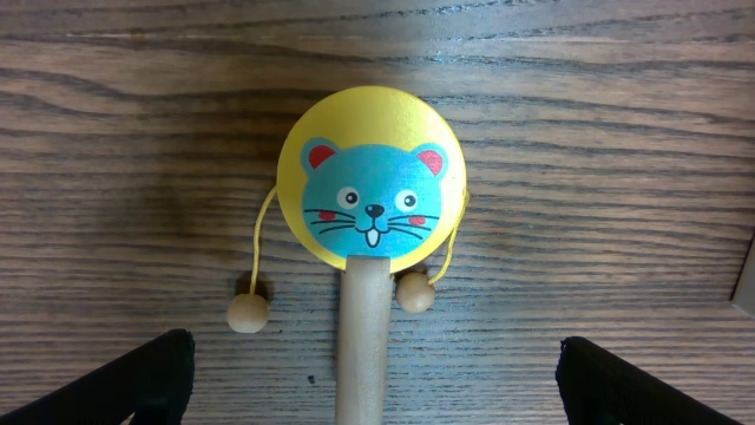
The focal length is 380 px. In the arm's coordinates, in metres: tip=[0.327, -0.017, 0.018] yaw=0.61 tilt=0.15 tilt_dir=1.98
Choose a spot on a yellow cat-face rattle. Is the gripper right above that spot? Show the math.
Yellow cat-face rattle: pixel (371, 188)
Where the gripper would land: (373, 324)
Error right in the picture ~ 0.000 m
Error up in the picture ~ 0.038 m
Picture right, in the arm's axes = (cos(yaw), sin(yaw)) = (cos(0.61), sin(0.61)) = (0.820, 0.573)
Picture up, in the arm's axes = (-sin(yaw), cos(yaw)) = (-0.573, 0.820)
Move = error right * picture right + error up * picture up = 0.000 * (0.820, 0.573) + 0.038 * (-0.573, 0.820) = (-0.022, 0.031) m
Goal = tip + move = (0.327, -0.017) + (-0.022, 0.031) = (0.305, 0.014) m
Length of the move = sqrt((-0.022)**2 + 0.031**2) = 0.038 m
Lined up (within 0.02 m)? 0.038 >= 0.02, so no
